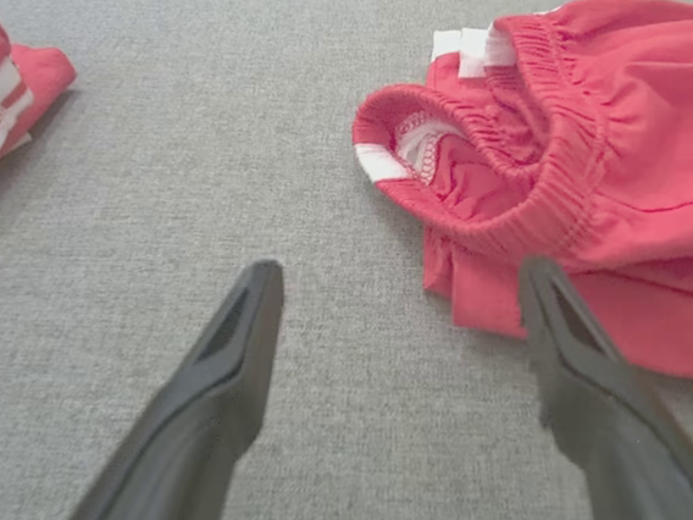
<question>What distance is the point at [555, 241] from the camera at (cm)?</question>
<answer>14.8 centimetres</answer>
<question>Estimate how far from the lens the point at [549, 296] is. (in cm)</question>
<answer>9.1 centimetres</answer>
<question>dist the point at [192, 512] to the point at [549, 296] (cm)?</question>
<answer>5.8 centimetres</answer>
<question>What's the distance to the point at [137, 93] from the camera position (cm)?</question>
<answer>25.6 centimetres</answer>
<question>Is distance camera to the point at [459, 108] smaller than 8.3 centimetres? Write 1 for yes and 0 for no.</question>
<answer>0</answer>
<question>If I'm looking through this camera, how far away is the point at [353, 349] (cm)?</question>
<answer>17.1 centimetres</answer>
